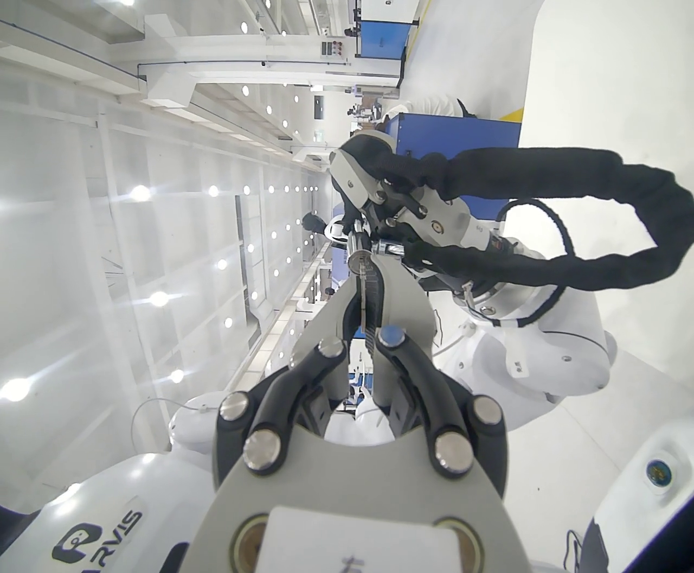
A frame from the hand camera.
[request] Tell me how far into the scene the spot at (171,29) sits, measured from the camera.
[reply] 391.0 cm.
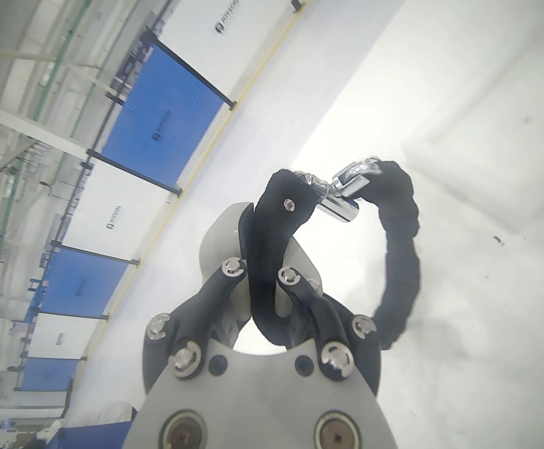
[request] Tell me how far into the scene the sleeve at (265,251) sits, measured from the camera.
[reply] 10.1 cm.
